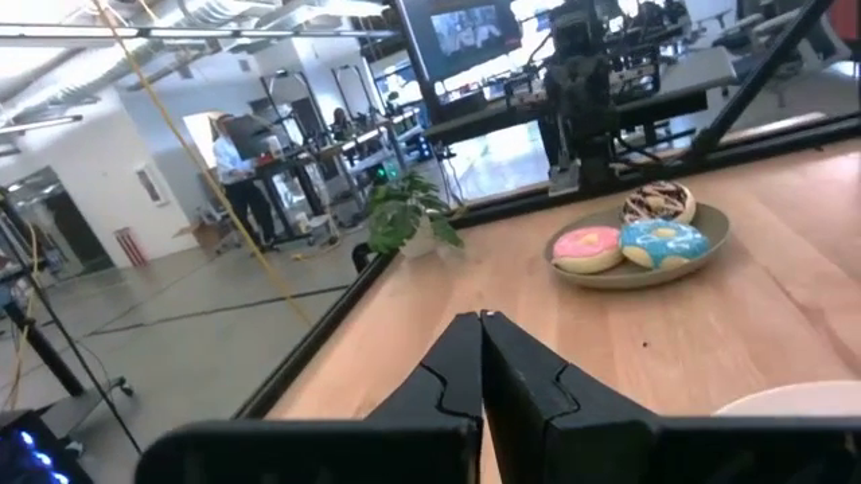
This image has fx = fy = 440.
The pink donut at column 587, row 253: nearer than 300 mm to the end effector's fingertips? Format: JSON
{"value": false}

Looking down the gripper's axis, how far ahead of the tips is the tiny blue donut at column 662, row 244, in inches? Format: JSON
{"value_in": 12.3}

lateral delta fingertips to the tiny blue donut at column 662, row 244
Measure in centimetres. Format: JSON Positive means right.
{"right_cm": 21.7}

